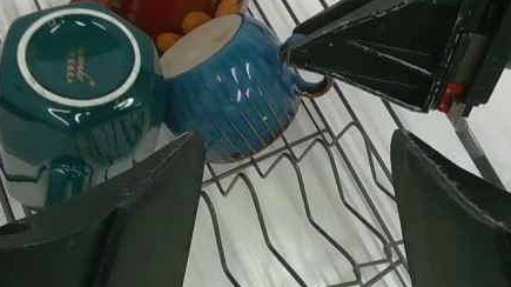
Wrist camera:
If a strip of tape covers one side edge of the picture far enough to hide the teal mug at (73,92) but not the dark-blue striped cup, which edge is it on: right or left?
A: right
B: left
B
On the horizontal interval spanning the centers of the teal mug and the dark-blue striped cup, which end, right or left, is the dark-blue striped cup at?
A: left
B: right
B
